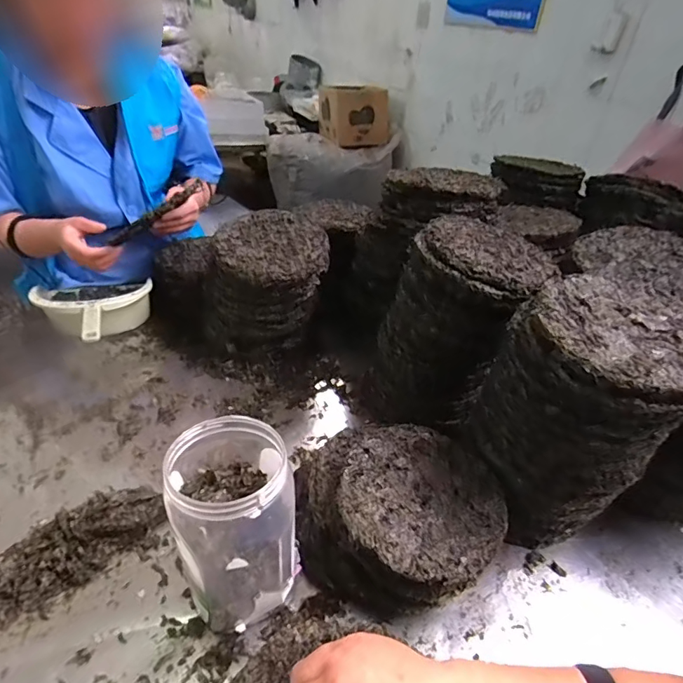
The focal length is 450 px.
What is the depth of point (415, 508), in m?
0.524
